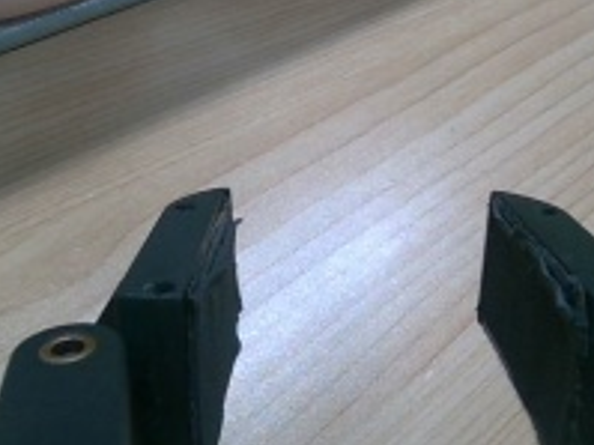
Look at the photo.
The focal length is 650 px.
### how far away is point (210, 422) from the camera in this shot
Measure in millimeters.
About 87 mm from the camera.

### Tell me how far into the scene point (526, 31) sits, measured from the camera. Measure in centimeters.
Somewhere near 24.6 cm.

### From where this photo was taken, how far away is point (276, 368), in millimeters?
Roughly 156 mm.

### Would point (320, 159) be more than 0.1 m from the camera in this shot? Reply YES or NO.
YES

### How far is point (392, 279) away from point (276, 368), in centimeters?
approx 4.2 cm

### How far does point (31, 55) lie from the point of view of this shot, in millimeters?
It's roughly 196 mm from the lens.

